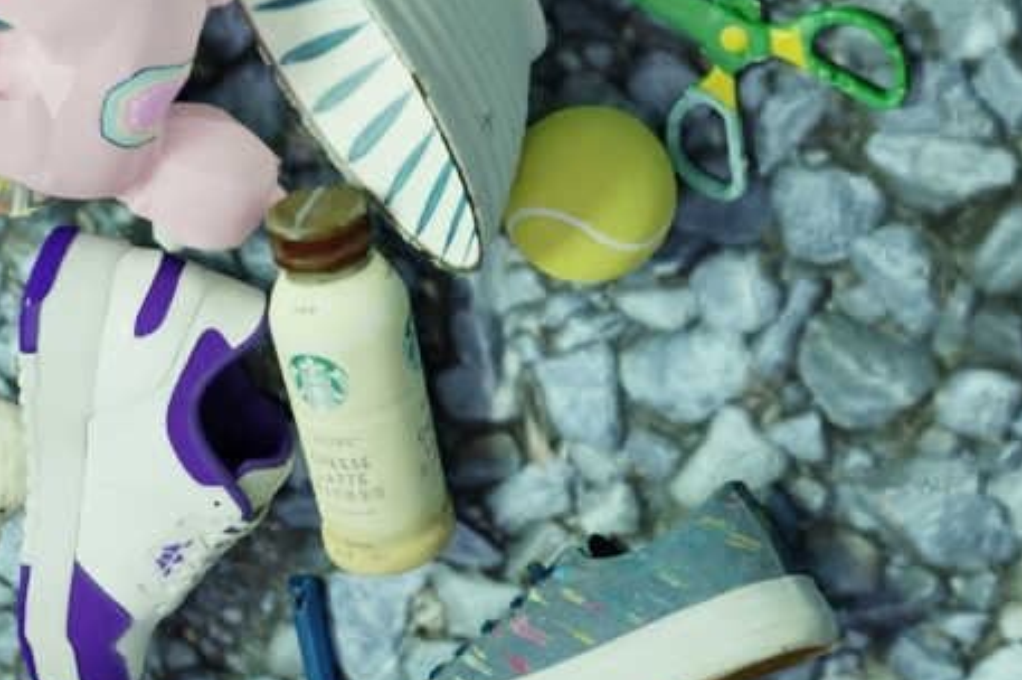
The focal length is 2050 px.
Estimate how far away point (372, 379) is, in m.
0.799
